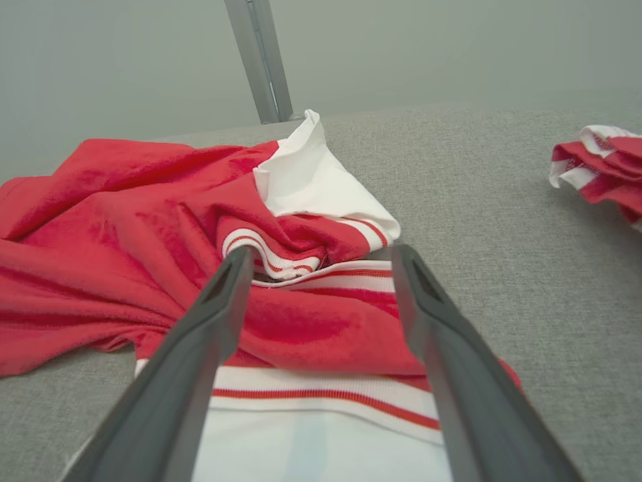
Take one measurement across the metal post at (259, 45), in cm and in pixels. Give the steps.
Physical size ≈ 7.5 cm
Opposite edges: (238, 50), (278, 41)
Size in pixels = √((278 - 238)² + (50 - 41)²) = 41 px
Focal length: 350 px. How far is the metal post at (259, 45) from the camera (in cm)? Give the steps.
Distance from the camera = focal length · physical size / size in pixels = 350 · 7.5 / 41 = 64.0 cm
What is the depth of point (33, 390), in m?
0.177
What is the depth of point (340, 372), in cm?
14.9
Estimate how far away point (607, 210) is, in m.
0.199
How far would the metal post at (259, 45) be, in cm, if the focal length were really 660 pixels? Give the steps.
Distance from the camera = focal length · physical size / size in pixels = 660 · 7.5 / 41 = 120.7 cm
